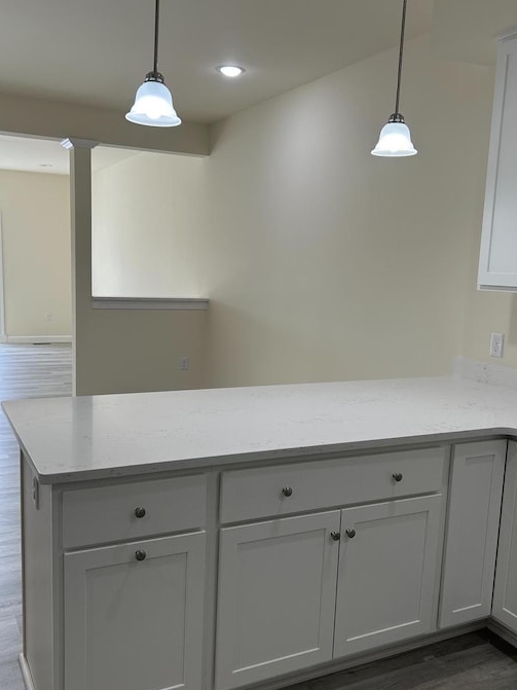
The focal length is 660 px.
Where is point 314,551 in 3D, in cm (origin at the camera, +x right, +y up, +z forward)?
(17, -62, 197)

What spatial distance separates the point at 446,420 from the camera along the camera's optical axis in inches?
89.7

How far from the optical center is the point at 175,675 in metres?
1.82

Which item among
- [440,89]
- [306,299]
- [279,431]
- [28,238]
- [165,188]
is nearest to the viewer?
[279,431]

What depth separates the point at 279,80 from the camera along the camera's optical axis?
450 centimetres

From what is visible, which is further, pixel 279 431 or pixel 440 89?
pixel 440 89

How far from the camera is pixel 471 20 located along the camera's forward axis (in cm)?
267

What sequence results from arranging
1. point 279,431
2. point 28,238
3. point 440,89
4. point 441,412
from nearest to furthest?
1. point 279,431
2. point 441,412
3. point 440,89
4. point 28,238

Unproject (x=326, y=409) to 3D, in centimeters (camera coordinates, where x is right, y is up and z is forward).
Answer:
(24, -23, 237)

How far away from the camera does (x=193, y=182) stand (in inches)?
249

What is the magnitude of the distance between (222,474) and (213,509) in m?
0.10

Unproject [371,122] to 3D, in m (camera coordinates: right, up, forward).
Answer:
(0.65, 1.28, 3.85)

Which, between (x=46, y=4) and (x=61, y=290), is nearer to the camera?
(x=46, y=4)

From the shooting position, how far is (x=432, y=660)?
2.29m

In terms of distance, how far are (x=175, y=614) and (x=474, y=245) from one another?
7.28 feet

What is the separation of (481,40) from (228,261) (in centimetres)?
325

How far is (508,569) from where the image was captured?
228 centimetres

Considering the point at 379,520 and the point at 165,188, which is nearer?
the point at 379,520

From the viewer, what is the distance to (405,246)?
3.60m

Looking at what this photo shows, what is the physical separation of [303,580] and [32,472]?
2.80 ft

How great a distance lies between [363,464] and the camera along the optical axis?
2.02 m

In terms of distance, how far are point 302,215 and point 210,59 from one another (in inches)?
44.7

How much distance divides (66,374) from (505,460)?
256 inches
